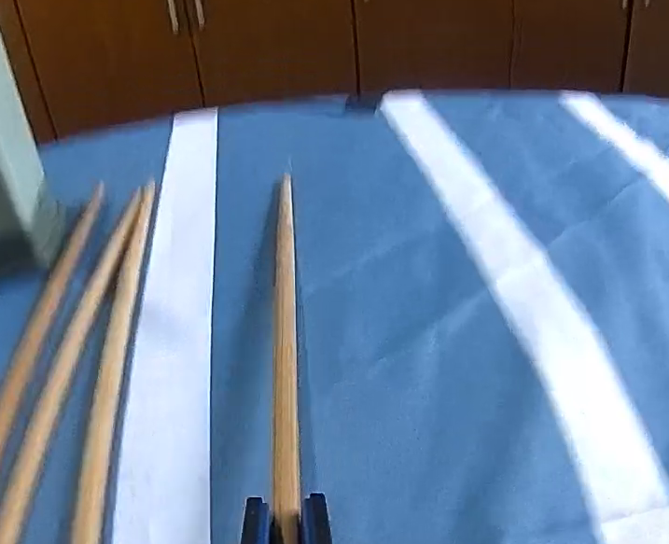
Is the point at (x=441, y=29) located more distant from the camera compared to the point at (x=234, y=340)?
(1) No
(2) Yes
2
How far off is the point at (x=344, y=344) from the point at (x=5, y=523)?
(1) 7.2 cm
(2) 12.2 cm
2
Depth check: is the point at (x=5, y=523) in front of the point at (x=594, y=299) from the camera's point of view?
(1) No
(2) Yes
2
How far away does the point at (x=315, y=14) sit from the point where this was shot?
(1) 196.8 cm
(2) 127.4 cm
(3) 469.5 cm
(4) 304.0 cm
2
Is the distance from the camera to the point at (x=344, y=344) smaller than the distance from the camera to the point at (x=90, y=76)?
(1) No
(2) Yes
2
